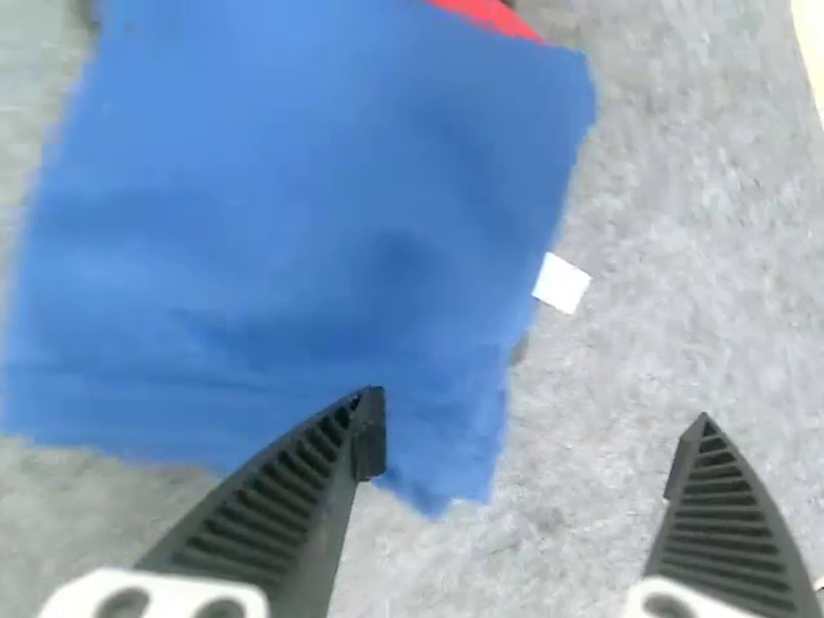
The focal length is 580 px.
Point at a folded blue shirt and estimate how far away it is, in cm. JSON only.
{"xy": [295, 219], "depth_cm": 17.3}
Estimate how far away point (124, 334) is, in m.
0.171
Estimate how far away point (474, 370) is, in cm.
18.2
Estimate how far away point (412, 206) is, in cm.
17.6
